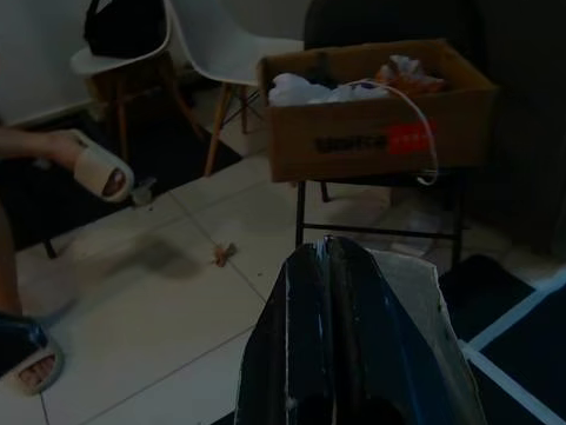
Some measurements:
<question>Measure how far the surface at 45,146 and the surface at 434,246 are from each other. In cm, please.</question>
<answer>102.8 cm</answer>
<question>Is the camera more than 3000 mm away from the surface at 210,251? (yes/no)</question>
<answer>no</answer>
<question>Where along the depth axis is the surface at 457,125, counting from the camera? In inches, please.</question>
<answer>36.0 in</answer>
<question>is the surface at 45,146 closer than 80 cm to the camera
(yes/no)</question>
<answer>no</answer>
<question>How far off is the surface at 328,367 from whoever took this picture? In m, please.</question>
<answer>0.071 m</answer>
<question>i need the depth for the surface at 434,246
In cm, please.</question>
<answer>134.3 cm</answer>
